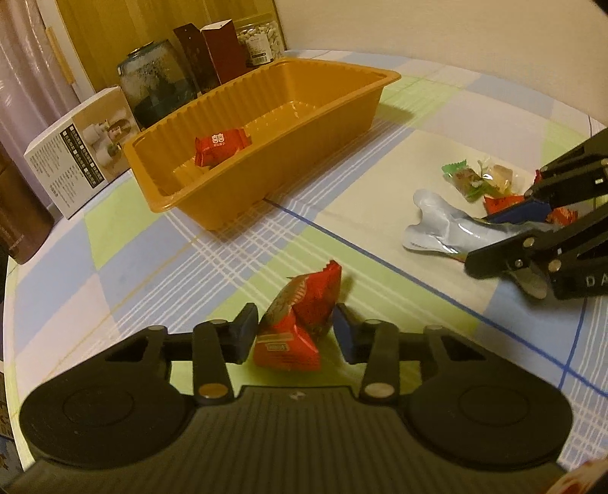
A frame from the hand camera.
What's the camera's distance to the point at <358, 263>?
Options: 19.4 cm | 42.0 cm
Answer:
19.4 cm
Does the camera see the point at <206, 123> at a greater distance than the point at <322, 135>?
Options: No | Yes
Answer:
Yes
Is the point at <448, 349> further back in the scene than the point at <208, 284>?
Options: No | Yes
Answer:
No
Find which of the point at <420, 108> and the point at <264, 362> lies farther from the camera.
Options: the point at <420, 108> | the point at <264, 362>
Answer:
the point at <420, 108>
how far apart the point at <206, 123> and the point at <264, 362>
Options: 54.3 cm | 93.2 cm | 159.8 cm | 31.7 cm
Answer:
31.7 cm
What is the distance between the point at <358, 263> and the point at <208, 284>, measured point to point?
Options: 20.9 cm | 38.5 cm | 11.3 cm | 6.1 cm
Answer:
11.3 cm
